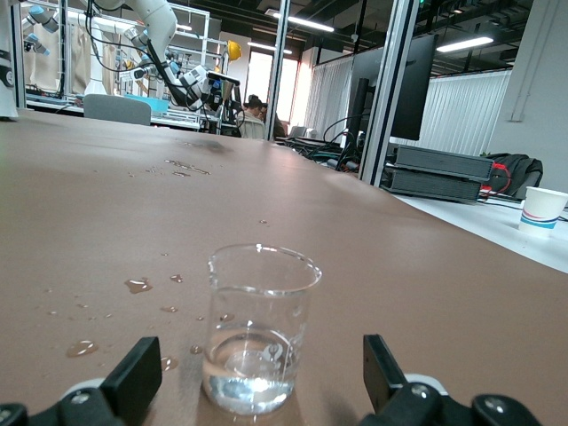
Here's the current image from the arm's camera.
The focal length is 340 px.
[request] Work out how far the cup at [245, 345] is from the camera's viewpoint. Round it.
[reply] 15 centimeters
